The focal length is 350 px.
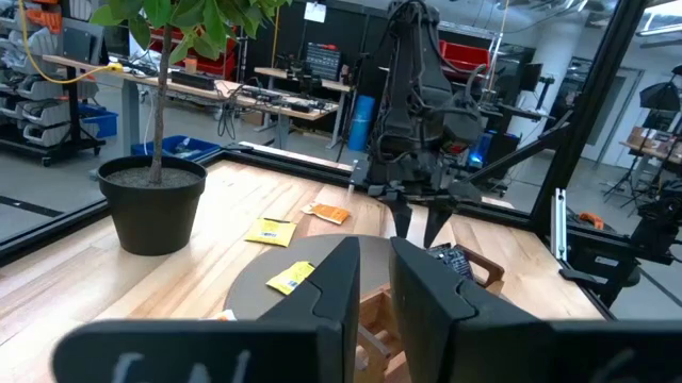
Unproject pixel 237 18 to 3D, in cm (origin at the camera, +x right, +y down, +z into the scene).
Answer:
(-10.8, -17.8, 34.5)

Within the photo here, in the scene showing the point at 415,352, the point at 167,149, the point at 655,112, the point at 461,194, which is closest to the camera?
the point at 415,352

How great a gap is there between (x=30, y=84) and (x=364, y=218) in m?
2.836

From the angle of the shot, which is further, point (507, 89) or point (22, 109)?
point (507, 89)

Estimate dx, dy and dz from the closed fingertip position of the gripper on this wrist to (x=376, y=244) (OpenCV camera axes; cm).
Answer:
(4.4, 6.2, 45.4)

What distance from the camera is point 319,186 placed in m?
0.764

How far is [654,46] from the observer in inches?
160.65

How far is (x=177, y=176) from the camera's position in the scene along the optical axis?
45.2 cm

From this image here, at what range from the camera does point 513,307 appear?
0.209 ft

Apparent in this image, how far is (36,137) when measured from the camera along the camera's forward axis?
2435mm

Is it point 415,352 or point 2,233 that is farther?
point 2,233

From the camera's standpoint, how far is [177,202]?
402mm

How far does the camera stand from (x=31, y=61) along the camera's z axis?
2.165 meters

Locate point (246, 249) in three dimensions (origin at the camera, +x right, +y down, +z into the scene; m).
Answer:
(-0.135, 0.076, 0.479)

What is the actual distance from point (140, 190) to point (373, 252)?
329 mm

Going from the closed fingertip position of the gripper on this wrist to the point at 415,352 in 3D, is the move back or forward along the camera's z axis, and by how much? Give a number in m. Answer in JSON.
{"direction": "back", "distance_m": 0.028}

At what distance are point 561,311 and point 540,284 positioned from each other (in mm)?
64

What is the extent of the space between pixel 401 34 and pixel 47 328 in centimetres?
69.6

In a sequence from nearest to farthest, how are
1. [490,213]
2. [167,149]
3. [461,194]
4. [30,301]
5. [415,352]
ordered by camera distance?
[415,352], [30,301], [461,194], [490,213], [167,149]

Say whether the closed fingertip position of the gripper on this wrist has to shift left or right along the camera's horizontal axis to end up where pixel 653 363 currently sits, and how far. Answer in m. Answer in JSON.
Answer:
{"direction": "right", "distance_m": 0.021}

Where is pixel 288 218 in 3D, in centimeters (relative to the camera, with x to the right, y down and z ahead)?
(-9.5, 4.1, 59.0)

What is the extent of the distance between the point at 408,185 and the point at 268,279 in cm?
26.1

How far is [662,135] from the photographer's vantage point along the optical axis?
12.443 feet

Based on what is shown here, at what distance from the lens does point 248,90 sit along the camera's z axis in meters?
2.240

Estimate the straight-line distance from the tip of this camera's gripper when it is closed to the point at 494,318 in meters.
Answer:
0.053

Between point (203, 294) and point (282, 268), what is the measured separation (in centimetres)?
10.7

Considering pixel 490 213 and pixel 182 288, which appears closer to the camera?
pixel 182 288
